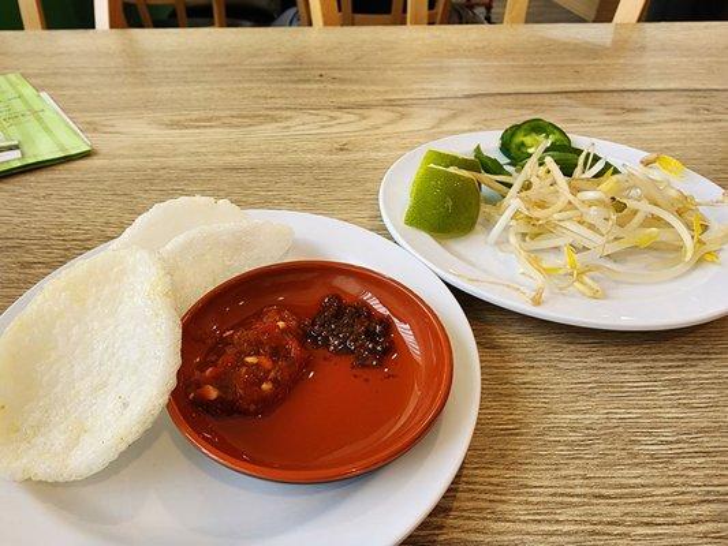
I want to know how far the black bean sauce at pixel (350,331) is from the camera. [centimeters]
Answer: approximately 35 centimeters
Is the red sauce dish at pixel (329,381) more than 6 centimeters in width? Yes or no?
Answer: yes
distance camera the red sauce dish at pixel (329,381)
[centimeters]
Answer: approximately 34 centimeters
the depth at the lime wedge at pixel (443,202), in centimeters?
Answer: approximately 42 centimeters
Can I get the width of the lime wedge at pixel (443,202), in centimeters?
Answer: approximately 3 centimeters
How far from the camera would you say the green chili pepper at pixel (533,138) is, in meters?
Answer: approximately 0.49 meters
